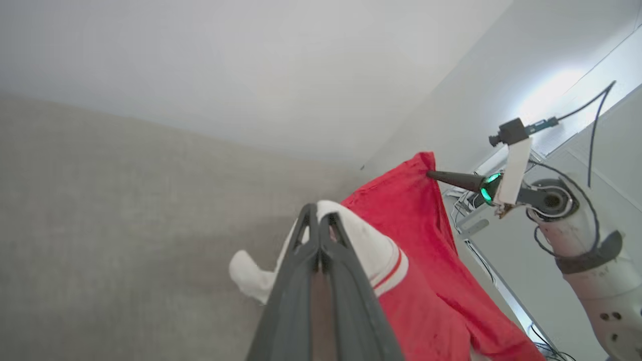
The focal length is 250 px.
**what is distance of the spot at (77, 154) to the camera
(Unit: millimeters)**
I'd say 220 millimeters.

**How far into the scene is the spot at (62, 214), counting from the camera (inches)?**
Approximately 7.1 inches.

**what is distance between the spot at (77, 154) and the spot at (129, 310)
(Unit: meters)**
Around 0.157 meters, point to point.

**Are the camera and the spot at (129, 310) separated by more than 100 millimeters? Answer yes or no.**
Yes

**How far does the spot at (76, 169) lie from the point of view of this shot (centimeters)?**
Roughly 21.0 centimeters from the viewpoint.

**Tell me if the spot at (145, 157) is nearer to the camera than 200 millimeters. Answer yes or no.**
No

